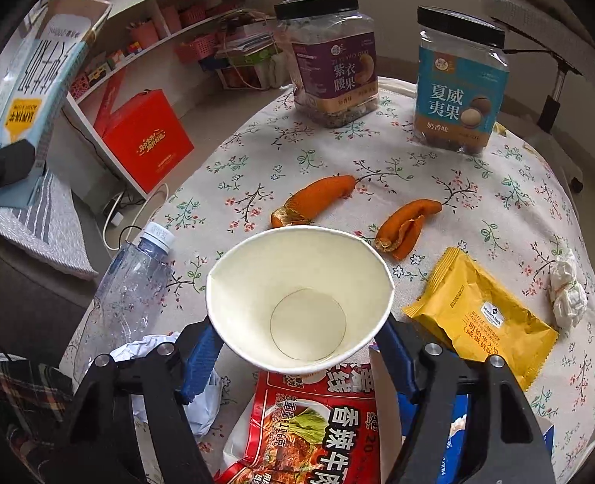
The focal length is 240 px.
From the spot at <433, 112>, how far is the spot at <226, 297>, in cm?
24.6cm.
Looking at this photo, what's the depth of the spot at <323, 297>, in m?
0.122m.
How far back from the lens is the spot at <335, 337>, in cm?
11.1cm.
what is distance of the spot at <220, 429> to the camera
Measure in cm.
13.0cm.
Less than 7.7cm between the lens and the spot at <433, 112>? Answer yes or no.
No.
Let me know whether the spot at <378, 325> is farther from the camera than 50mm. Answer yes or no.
Yes.
